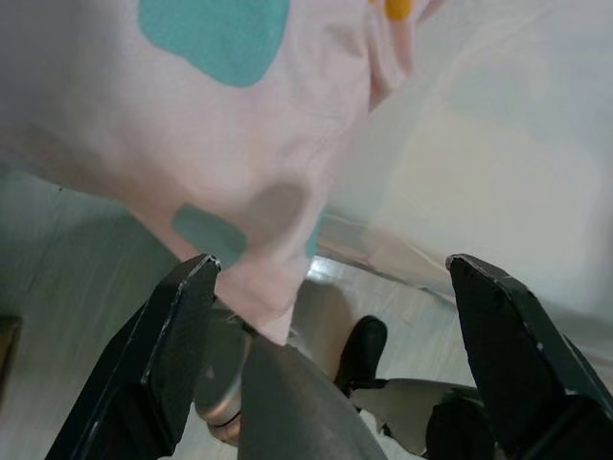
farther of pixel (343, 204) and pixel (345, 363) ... pixel (345, 363)
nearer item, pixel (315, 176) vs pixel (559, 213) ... pixel (315, 176)
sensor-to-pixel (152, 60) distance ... 99 mm
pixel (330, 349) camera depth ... 706 mm
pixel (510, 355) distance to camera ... 80 mm
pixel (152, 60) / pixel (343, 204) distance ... 191 mm
